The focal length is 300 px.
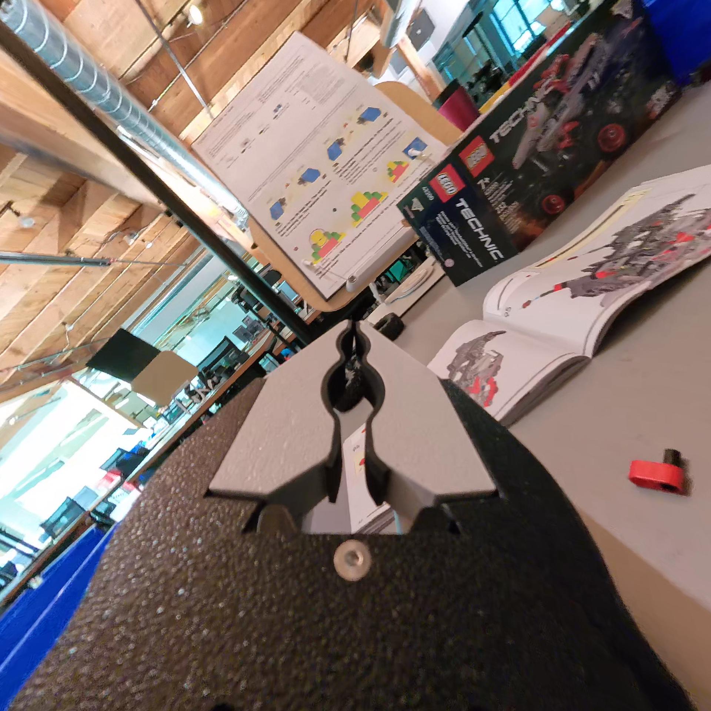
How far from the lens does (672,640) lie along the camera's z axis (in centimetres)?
9.0

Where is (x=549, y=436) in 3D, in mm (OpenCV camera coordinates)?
(108, 45, 166)

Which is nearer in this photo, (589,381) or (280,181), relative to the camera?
(589,381)

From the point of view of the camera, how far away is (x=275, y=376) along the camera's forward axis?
9.8 cm

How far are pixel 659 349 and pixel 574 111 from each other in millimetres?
328

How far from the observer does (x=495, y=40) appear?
4787 millimetres

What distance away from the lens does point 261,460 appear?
0.071 m

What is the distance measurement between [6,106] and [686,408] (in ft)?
10.901

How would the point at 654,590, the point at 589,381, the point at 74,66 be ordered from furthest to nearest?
the point at 74,66 > the point at 589,381 > the point at 654,590

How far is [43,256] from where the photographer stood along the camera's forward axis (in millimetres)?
3344

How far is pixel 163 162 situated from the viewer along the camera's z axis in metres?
3.552

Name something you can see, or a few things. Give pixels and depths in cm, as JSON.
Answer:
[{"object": "printed sheet", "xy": [327, 173], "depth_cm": 48.1}, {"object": "grey table", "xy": [615, 404], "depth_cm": 15.3}, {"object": "black pin", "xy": [658, 477], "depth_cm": 11.4}, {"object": "open instruction booklet", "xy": [577, 292], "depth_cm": 20.8}, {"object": "black tyre", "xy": [389, 325], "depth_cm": 44.4}, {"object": "blue bin", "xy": [38, 634], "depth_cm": 26.4}]

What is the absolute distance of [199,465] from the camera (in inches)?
2.74

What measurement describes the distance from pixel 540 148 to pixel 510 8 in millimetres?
7007

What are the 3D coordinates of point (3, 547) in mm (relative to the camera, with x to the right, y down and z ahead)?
(-3939, 2151, 3342)

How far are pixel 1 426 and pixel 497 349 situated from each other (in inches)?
286.36

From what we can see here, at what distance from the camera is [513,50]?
471.3cm

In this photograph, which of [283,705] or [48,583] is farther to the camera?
[48,583]
